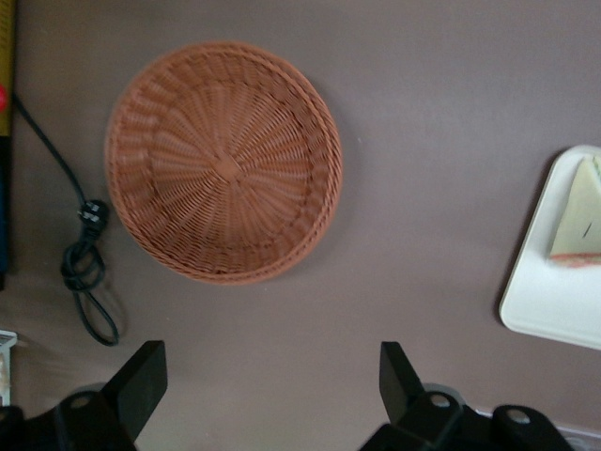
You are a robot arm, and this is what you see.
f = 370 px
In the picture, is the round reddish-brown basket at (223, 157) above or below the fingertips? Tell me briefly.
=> In the picture, the round reddish-brown basket at (223, 157) is above the fingertips.
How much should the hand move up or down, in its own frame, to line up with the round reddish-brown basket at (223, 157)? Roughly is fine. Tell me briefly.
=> Should be 9 centimetres up.
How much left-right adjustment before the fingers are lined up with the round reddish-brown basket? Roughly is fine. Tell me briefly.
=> Looks like 9 centimetres left.
